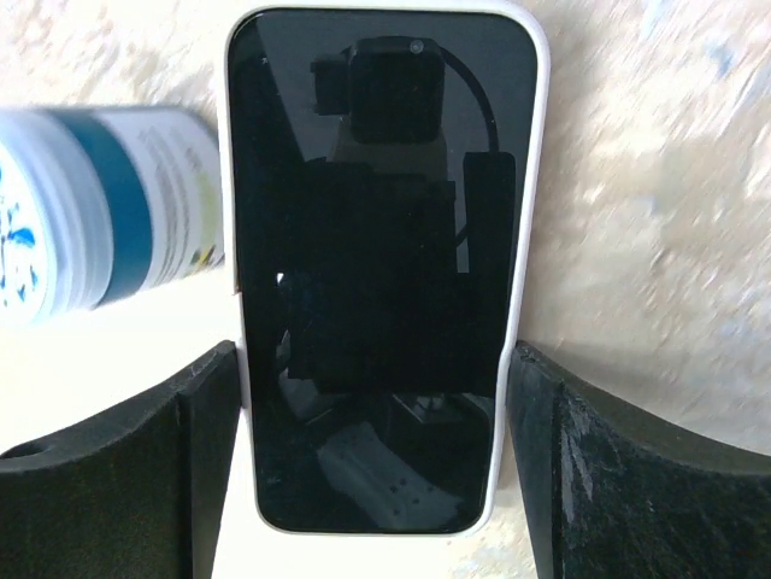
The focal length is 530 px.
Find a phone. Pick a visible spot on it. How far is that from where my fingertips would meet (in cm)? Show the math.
Where the fingertips would meet: pixel (375, 351), depth ≈ 15.0 cm
Phone: pixel (383, 95), depth ≈ 11.8 cm
Forward = object depth − fingertip depth = 11.8 − 15.0 = -3.2 cm
Right of the fingertips ≈ 0.2 cm
Down from the fingertips ≈ -6.1 cm
Total distance = √(forward² + right² + down²) = √((-3.2)² + 0.2² + (-6.1)²) = 6.9 cm
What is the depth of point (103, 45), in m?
0.202
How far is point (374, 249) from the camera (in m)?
0.130
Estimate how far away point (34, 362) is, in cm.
31.5
